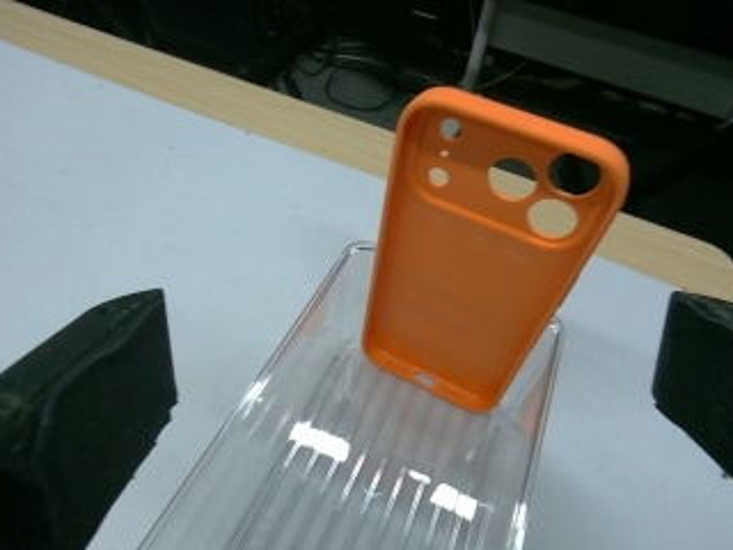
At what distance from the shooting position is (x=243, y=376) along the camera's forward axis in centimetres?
25.7

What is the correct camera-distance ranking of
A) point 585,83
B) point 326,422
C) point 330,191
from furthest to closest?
point 585,83, point 330,191, point 326,422

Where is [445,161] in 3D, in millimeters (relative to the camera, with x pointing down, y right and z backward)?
(-40, 28, -178)

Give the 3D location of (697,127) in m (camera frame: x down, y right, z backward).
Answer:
(-0.534, 1.196, -1.781)

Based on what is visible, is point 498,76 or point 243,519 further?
point 498,76

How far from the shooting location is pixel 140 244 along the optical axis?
1.019 feet

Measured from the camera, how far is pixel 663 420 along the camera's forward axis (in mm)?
267

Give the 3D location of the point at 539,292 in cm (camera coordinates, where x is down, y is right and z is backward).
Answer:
(0.7, 6.7, -19.1)

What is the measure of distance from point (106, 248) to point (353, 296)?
15.9 centimetres

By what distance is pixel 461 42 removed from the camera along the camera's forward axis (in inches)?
70.48

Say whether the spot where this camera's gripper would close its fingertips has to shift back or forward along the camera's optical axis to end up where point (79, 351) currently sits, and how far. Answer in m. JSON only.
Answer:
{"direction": "back", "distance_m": 0.047}

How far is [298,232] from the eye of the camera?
33.1 cm

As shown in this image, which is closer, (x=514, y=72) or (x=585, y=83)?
(x=514, y=72)

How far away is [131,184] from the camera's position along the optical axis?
0.35m

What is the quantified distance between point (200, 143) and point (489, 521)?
326mm

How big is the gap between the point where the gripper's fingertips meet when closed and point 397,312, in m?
0.13

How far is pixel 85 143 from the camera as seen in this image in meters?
0.37

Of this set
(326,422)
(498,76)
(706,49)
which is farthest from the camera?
(498,76)

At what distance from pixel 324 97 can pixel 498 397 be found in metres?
1.60

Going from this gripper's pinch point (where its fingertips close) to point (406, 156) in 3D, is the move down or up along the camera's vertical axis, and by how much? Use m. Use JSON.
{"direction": "up", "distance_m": 0.049}

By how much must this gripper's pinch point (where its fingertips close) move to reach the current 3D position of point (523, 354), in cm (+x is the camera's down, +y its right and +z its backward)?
(2.7, 5.8, -9.9)

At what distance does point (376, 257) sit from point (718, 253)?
327 millimetres

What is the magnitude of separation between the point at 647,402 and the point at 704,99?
1.50m

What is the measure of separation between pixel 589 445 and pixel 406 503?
103mm

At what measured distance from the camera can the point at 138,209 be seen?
13.03 inches

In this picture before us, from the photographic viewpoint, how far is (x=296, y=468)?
0.745 ft
